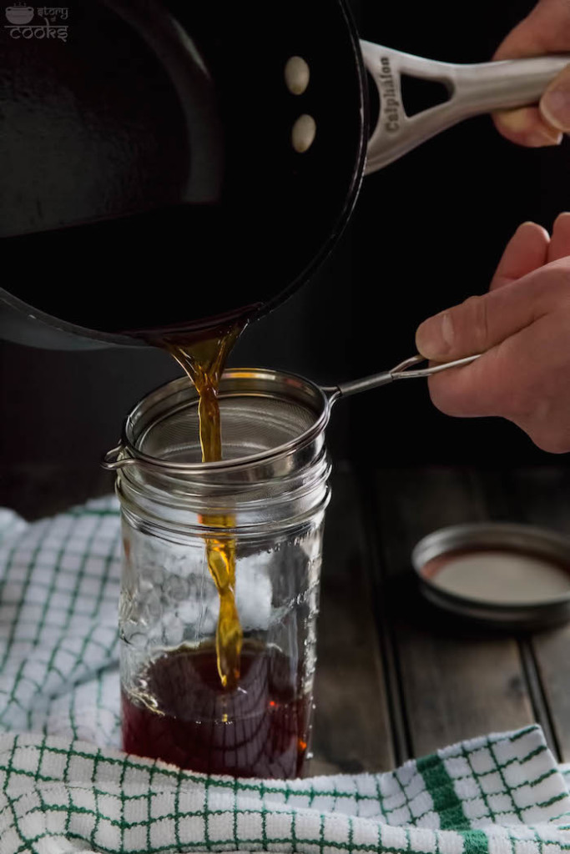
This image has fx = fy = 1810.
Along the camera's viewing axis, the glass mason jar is 79.3 cm out.
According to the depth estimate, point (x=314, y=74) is 77.0 cm from the camera.
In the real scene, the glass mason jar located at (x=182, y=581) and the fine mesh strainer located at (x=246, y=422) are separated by 7.6 cm, point to point.
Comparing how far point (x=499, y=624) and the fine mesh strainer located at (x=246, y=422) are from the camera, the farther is point (x=499, y=624).
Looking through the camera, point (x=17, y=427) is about 114.6 cm away.
